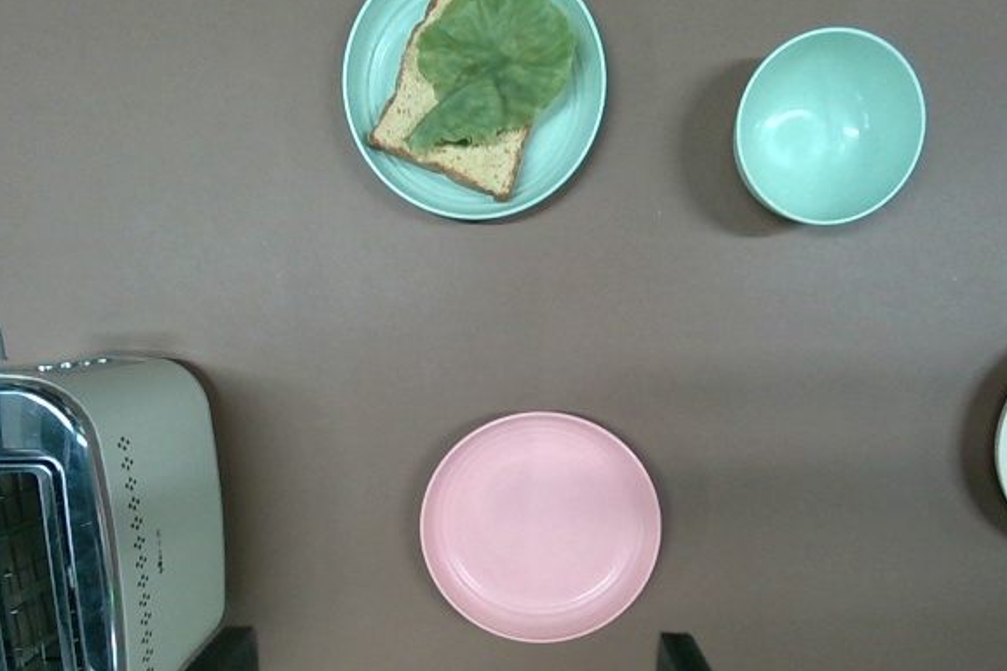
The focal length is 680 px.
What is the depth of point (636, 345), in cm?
56.0
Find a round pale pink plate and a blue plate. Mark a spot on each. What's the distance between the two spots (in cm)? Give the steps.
Round pale pink plate: at (540, 527), depth: about 57.7 cm
Blue plate: at (563, 135), depth: about 52.6 cm
Gap across the image: about 31.5 cm
Depth gap = 57.7 - 52.6 = 5.1 cm
Distance = sqrt(gap across the image^2 + depth gap^2) = sqrt(31.5^2 + 5.1^2) = 31.9 cm
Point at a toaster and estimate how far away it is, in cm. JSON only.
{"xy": [81, 488], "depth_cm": 40.1}
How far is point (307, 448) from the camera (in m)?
0.576
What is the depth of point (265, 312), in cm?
55.9
